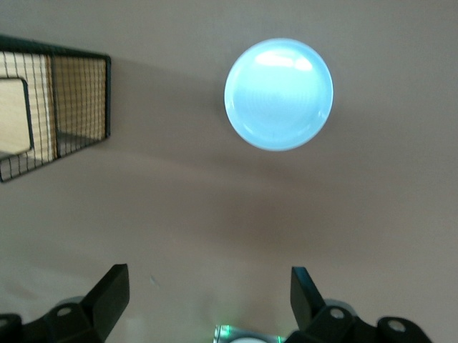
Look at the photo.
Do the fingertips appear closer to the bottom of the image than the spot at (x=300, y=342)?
No.

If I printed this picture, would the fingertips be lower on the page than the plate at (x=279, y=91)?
Yes.

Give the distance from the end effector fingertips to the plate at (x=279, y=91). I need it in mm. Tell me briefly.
From the end effector fingertips to the plate at (x=279, y=91) it is 393 millimetres.

